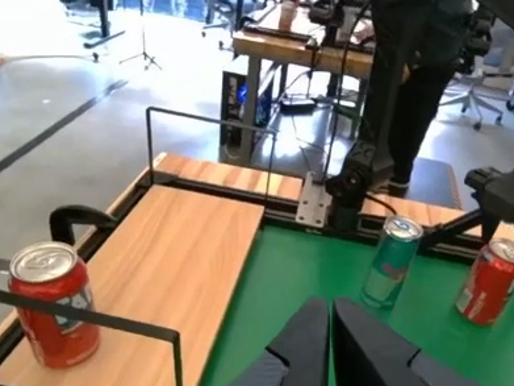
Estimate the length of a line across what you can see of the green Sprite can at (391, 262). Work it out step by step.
Real span ≈ 4.9 cm
Endpoints: (375, 257), (408, 269)
Span in the image = √((408 − 375)² + (269 − 257)²) = 35 px
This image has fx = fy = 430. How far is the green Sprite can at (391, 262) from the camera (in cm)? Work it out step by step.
Depth = focal length × real span / span in the image = 430 × 4.9 / 35 = 60.2 cm
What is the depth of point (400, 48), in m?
0.582
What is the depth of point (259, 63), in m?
1.993
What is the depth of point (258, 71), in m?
2.018
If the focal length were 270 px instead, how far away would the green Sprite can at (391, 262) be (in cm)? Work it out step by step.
Depth = focal length × real span / span in the image = 270 × 4.9 / 35 = 37.8 cm
